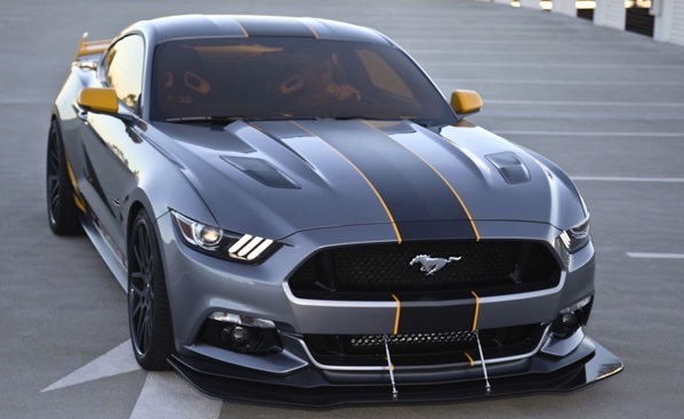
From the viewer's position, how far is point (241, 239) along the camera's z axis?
183 inches

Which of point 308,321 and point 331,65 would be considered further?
point 331,65

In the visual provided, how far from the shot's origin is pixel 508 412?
16.0 feet

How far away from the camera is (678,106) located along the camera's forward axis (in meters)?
15.9

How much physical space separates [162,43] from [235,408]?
2.34m

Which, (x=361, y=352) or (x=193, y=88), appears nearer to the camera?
(x=361, y=352)

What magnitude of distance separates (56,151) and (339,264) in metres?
3.62

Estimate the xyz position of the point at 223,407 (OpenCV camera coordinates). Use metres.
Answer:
(-0.45, 0.76, 4.88)

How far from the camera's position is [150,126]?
5.86 metres

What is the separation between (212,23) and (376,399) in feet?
9.25

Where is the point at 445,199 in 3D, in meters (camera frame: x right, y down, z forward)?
(0.40, -0.04, 4.90)

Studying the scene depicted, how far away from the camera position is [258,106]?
6.19m

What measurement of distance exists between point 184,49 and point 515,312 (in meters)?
2.57

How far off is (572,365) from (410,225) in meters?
0.90

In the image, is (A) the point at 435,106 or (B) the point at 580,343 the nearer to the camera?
(B) the point at 580,343

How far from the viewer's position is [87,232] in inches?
280

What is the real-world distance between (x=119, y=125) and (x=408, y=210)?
1971 millimetres

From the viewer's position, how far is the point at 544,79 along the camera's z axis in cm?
1879

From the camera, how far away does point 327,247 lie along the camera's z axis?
455 cm

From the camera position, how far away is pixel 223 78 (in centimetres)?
635

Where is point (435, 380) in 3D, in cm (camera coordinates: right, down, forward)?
(34, 62, 465)
